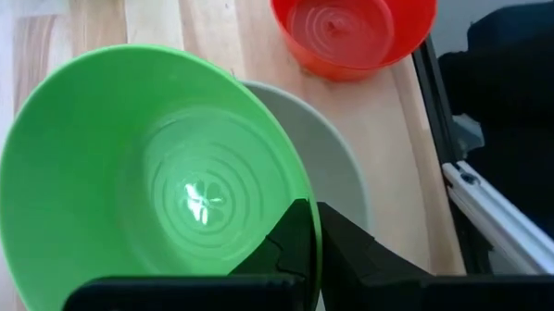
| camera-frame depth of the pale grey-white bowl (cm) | 17.7 |
